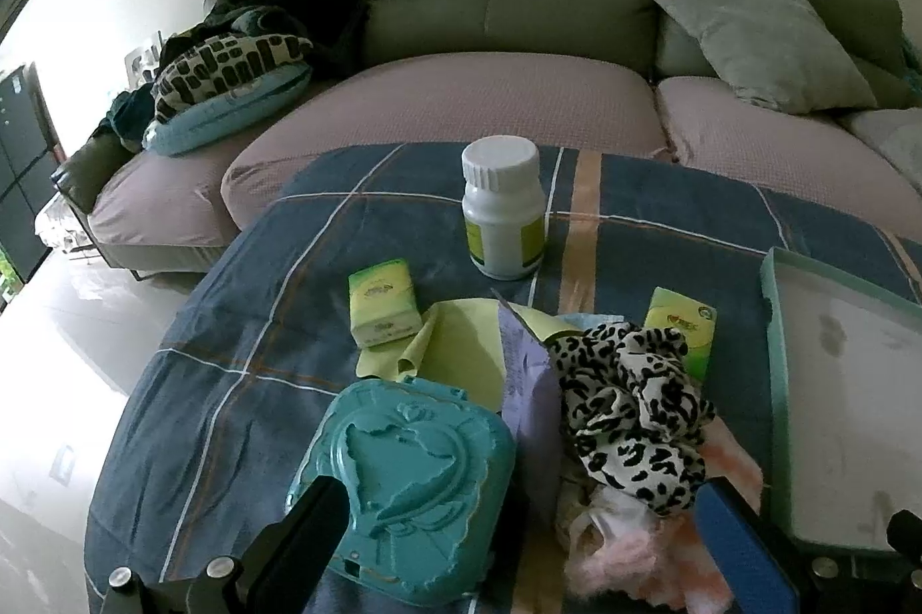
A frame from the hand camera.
Suppose someone stood far beyond both objects, looking straight back toward the camera. Which would be farther from them, the white bottle near (x=504, y=201) or the teal pack? The teal pack
A shout from the camera bounces off each object. Which of the teal pack or the white bottle near (x=504, y=201) sends its echo back quicker? The teal pack
